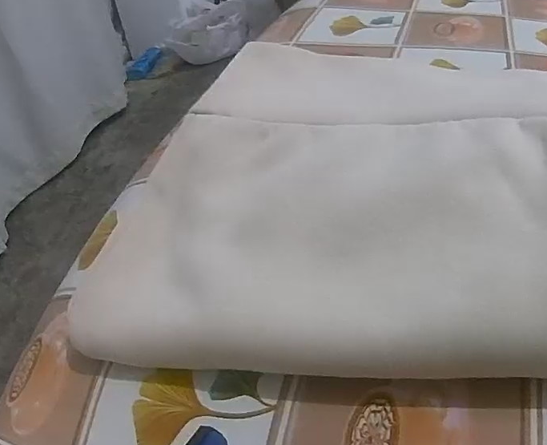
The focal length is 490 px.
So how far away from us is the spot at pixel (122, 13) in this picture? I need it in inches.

Around 69.9 inches.

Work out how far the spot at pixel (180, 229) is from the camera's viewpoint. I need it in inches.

Around 9.9 inches.

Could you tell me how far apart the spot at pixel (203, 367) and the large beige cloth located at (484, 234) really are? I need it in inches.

Around 5.2 inches.

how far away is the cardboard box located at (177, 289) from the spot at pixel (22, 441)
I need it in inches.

Not found.

